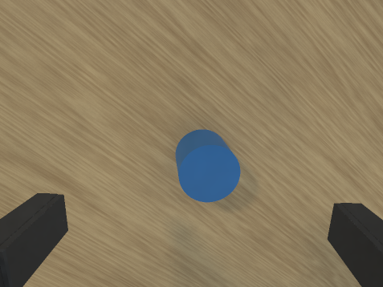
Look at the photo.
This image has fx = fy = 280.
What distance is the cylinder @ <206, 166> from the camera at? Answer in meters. Approx. 0.150 m.
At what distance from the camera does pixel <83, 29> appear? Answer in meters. Approx. 0.153 m.
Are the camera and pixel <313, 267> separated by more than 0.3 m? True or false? False.
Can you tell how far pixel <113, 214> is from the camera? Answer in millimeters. Approx. 188 mm.
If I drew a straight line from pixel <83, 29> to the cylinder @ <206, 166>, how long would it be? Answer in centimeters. Approx. 9.9 cm.
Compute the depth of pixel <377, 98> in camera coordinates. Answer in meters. Approx. 0.184 m.
